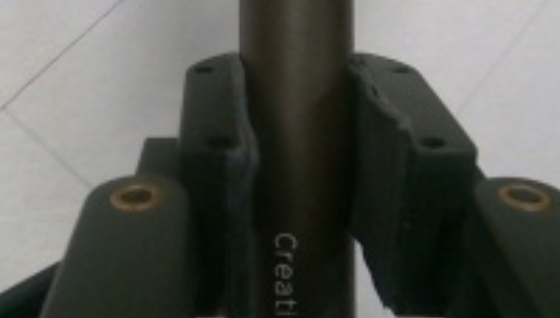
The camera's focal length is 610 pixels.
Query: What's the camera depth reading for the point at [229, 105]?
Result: about 9.3 centimetres
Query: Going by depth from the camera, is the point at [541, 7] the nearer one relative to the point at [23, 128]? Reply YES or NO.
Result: NO
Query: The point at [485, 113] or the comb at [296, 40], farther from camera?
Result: the point at [485, 113]
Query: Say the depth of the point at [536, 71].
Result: about 18.6 centimetres
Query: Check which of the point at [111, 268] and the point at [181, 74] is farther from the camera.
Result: the point at [181, 74]
